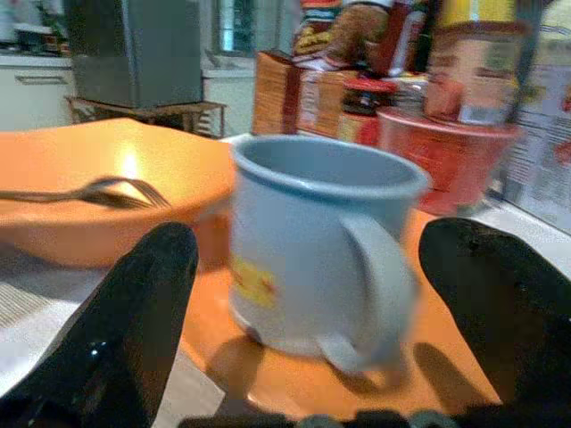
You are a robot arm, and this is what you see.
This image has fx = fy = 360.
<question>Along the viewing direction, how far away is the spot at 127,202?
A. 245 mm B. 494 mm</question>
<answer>A.</answer>
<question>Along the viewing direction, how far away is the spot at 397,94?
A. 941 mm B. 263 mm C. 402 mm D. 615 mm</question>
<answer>C.</answer>
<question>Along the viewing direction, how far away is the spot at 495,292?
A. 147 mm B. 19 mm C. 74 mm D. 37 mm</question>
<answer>C.</answer>
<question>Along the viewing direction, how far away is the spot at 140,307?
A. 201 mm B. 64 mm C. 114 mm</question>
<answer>B.</answer>
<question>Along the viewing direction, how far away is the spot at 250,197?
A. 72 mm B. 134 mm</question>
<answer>B.</answer>
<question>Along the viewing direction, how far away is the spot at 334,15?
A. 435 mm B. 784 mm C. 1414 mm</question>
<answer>A.</answer>
